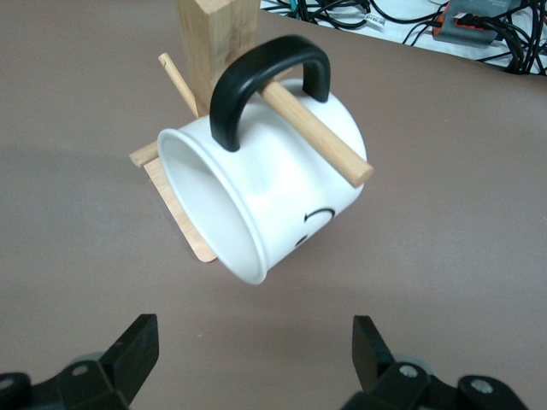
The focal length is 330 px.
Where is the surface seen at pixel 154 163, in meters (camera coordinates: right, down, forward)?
(-0.160, -0.059, 0.434)

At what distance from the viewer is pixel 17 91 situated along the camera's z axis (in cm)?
42.9

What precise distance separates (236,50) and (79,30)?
43.7 centimetres

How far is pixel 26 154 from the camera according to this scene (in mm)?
419

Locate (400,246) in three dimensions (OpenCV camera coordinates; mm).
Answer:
(176, 54, 469)

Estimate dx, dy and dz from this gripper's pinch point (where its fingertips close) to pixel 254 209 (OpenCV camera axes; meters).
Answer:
(0.001, -0.062, -0.017)

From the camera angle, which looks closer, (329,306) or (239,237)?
(239,237)

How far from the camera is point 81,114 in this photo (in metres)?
0.436

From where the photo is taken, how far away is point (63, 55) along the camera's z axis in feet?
1.458

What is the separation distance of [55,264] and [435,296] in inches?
19.84

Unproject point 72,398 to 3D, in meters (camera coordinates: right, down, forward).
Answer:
(-0.056, 0.052, 0.090)

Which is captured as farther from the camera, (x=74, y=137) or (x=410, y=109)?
(x=410, y=109)

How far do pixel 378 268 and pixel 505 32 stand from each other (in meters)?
0.379

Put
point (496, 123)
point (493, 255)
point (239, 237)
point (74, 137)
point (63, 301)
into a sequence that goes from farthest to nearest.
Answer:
point (496, 123), point (493, 255), point (74, 137), point (63, 301), point (239, 237)

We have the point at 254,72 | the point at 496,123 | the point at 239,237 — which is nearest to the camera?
the point at 254,72

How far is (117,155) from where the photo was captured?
435mm

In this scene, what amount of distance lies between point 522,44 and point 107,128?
0.667m

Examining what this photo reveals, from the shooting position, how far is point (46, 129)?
1.401 ft

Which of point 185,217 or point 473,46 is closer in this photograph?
point 185,217

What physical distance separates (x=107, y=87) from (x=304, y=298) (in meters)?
0.390

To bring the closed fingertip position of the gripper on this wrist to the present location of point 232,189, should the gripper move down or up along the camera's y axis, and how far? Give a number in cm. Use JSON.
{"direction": "up", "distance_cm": 7.1}

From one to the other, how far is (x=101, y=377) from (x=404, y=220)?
44.5 centimetres

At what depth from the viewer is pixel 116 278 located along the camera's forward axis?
0.412 metres

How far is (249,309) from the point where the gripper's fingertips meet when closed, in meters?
0.274

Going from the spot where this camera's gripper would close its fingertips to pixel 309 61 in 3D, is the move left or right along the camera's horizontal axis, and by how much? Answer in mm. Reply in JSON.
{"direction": "right", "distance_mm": 25}

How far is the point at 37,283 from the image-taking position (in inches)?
15.71

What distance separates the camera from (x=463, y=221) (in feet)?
1.598
